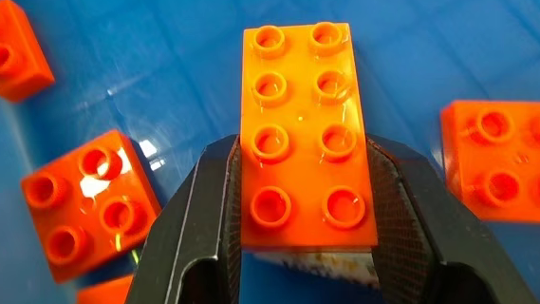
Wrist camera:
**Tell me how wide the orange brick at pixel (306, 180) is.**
30 millimeters.

